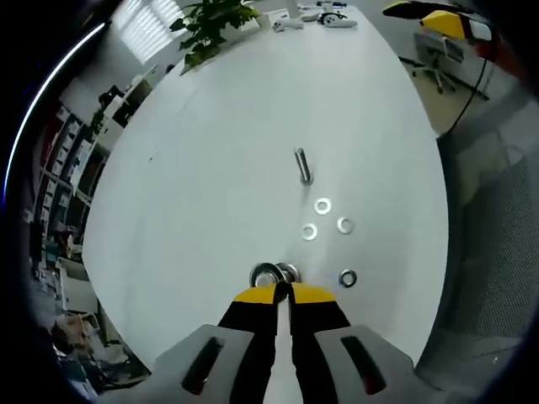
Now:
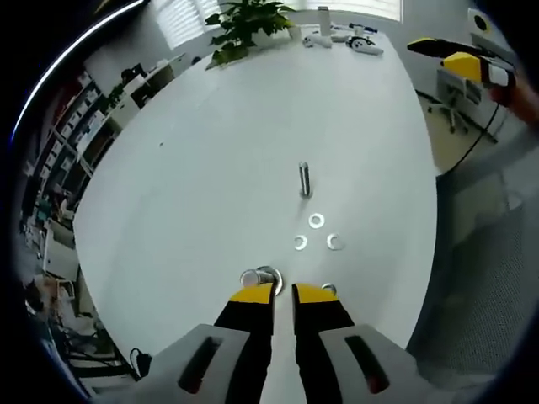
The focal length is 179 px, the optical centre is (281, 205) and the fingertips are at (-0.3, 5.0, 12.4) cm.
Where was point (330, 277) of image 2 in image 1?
[347, 264]
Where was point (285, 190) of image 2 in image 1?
[285, 180]
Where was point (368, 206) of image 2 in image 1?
[373, 182]
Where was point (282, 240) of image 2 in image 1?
[290, 231]
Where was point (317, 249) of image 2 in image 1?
[329, 236]
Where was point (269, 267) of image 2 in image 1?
[283, 263]
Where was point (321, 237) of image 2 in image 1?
[331, 223]
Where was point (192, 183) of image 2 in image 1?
[189, 190]
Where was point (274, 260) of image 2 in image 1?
[287, 253]
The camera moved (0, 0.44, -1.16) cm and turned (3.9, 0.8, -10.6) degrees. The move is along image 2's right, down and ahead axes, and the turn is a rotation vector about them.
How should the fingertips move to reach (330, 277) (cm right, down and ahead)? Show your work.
Same point in image 1: (347, 264)
Lens distortion: too large to triangulate
Depth ≈ 18.4 cm
Right of the camera ≈ 5.4 cm
Down from the camera ≈ 8.1 cm
Offset = (right, down, depth) - fingertips = (5.4, 8.1, 18.4) - (-0.3, 5.0, 12.4) = (5.7, 3.1, 6.0) cm
Is that point where the fingertips would close? no
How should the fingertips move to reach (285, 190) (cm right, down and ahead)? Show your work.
Same point in image 1: (285, 180)
Lens distortion: small
Without the rotation = (285, 180) rotated by (-3.9, -0.8, 10.6) degrees = (286, 193)
Shift in y = 193 - 190 = 3 px, too small to triangulate
Depth ≈ 24.2 cm
Right of the camera = (x - centre x) · depth / focal length = (285 - 281) · 24.2 / 179 = 0.5 cm
Down from the camera = (y - centre y) · depth / focal length = (190 - 205) · 24.2 / 179 = -2.0 cm
Offset = (right, down, depth) - fingertips = (0.5, -2.0, 24.2) - (-0.3, 5.0, 12.4) = (0.8, -7.0, 11.8) cm
Is that point where the fingertips would close? no
